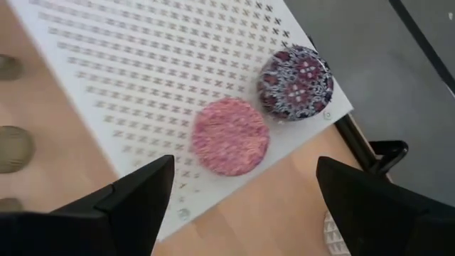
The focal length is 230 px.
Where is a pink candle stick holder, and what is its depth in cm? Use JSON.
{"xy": [230, 136], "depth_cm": 17.8}
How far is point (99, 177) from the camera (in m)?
0.35
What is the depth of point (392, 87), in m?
1.28
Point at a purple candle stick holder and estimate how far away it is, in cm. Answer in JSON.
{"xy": [296, 82], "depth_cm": 18.8}
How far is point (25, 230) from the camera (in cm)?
3.6
